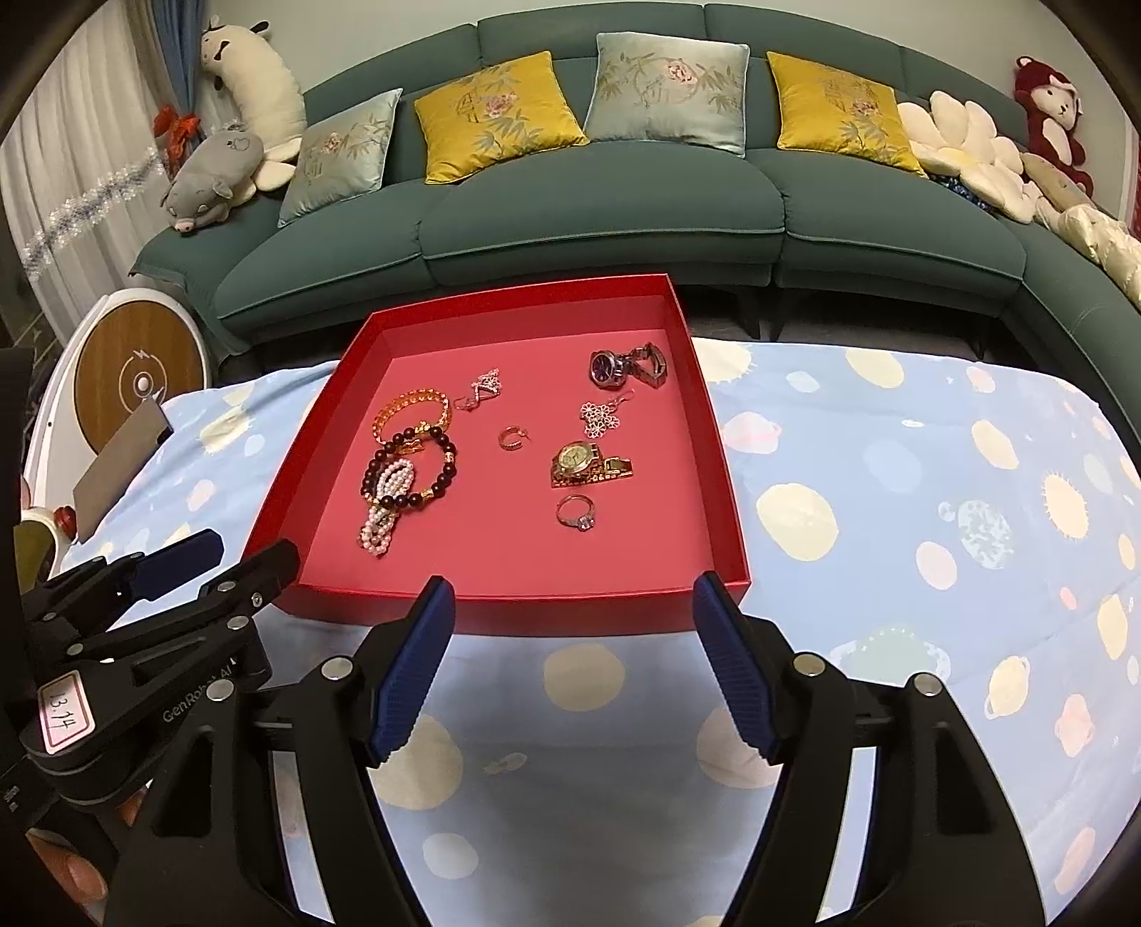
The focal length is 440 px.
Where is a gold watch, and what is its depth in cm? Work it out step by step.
Location: (580, 465)
Edges: (552, 466), (621, 458)
Apparent size = √((621 − 552)² + (466 − 458)²) = 69 px
Real size ≈ 3.9 cm
Depth = focal length × real size ÷ apparent size = 440 × 3.9 ÷ 69 = 24.9 cm
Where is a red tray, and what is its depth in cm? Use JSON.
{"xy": [525, 574], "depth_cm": 21.3}
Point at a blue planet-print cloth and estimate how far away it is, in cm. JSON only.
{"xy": [940, 516], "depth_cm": 18.8}
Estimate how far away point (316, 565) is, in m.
0.227
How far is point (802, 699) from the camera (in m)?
0.065
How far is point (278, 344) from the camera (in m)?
1.266
